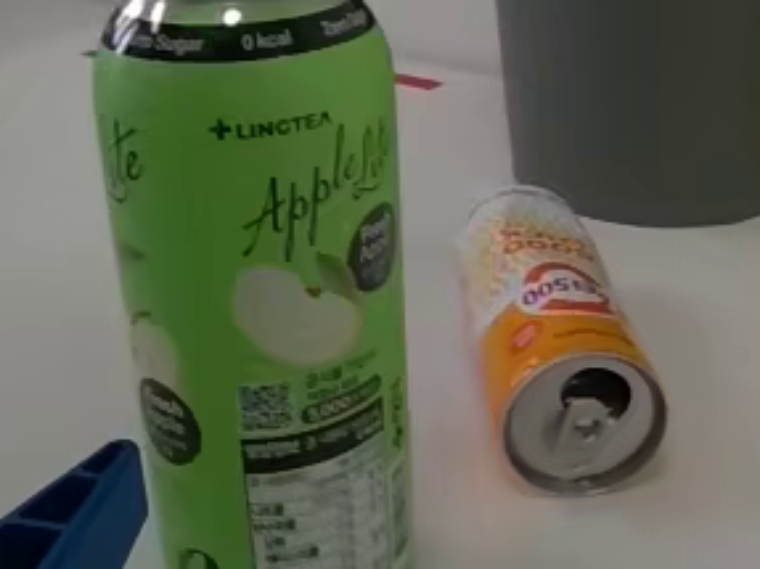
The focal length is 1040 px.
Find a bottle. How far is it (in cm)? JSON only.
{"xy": [258, 263], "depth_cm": 20.8}
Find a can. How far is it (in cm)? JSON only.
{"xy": [557, 374], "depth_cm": 30.5}
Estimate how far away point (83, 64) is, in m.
0.733
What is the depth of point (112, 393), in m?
0.371
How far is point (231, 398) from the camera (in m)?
0.218
